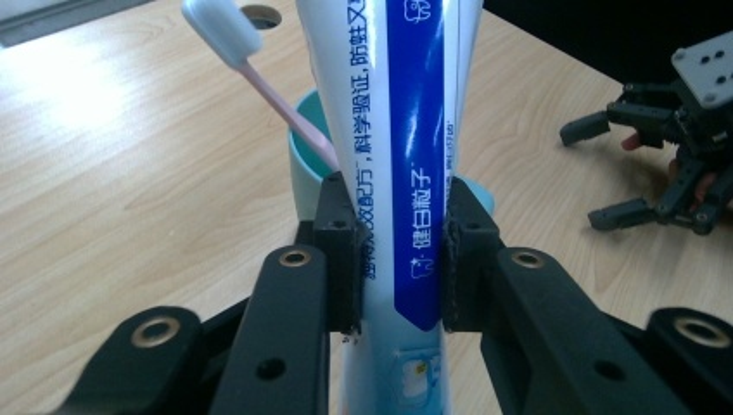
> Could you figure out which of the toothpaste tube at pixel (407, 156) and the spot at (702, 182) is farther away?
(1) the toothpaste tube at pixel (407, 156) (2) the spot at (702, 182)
2
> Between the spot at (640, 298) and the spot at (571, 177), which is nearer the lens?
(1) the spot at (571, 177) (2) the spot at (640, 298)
2
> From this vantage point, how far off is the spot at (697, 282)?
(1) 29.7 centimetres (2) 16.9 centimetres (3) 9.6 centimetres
1
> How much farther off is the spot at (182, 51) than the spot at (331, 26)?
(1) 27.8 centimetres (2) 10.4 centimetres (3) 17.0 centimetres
1
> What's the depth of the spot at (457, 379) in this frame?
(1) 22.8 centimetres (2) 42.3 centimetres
1
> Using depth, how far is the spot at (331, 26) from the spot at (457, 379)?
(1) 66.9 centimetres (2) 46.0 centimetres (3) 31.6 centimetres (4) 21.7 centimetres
4
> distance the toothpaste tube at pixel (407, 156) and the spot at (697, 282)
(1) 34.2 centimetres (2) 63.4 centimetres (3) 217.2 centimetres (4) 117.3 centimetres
1
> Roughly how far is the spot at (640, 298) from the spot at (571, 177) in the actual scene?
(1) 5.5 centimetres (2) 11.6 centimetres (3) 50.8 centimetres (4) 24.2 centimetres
2
